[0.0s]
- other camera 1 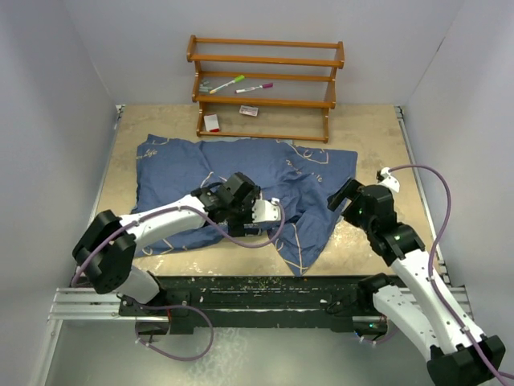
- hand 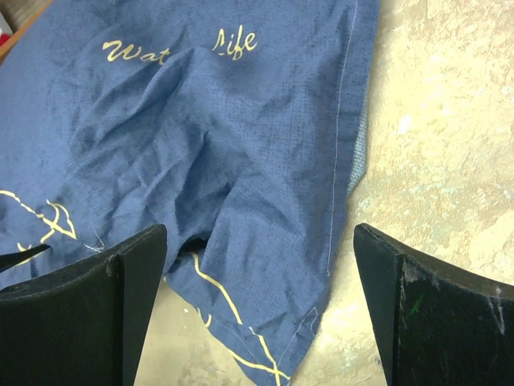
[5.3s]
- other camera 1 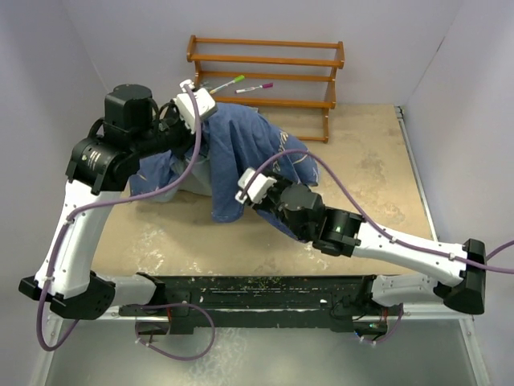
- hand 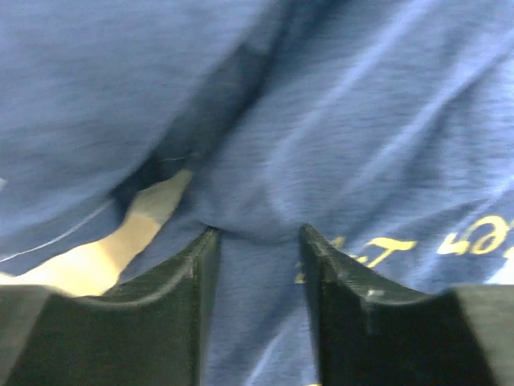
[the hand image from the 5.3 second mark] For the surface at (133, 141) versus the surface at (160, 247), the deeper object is the surface at (160, 247).
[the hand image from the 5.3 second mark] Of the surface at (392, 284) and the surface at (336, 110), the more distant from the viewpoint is the surface at (336, 110).
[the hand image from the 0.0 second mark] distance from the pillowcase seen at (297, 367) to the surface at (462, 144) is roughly 24.3 cm
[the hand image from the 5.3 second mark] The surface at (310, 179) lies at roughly 12.4 cm from the camera.
